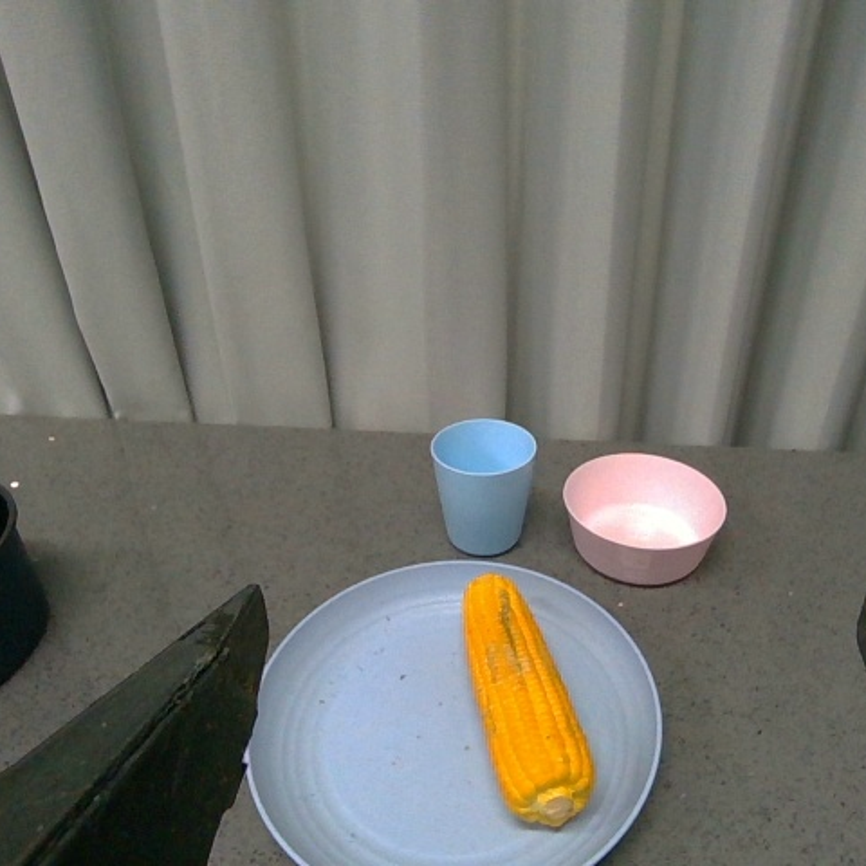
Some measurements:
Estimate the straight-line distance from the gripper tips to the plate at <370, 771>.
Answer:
336 millimetres.
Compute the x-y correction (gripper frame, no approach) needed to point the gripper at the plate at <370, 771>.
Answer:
73 millimetres left / 280 millimetres down.
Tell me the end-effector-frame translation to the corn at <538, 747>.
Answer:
15 millimetres right / 232 millimetres down / 150 millimetres forward.
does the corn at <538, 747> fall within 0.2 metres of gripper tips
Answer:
No.
